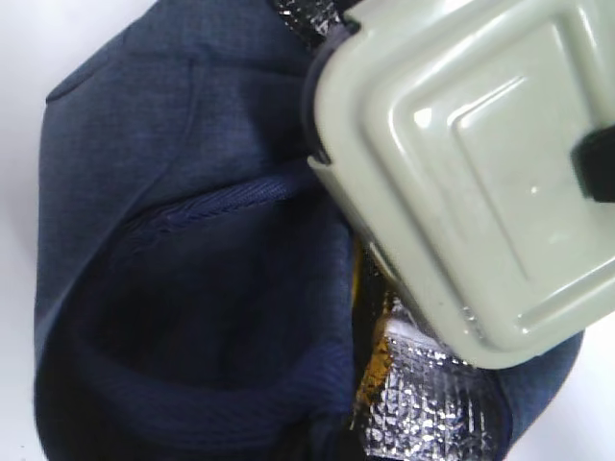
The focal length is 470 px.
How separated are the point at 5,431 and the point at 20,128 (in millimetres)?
174

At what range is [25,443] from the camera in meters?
0.260

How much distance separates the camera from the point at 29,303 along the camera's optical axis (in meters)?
0.273

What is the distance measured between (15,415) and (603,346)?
15.65 inches

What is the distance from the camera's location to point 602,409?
35.1 centimetres

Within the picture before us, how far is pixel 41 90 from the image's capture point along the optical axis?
0.296 m

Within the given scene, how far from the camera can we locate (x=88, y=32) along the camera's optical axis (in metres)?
0.310

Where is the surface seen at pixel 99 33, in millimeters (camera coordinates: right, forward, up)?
(-136, 312, 119)

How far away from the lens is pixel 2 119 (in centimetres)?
28.8

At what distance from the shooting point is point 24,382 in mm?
265

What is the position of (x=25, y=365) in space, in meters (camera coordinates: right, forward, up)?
(-0.158, 0.267, -0.084)

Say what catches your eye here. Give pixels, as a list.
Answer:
- box (481,164)

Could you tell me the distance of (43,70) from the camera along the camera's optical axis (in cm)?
29.9
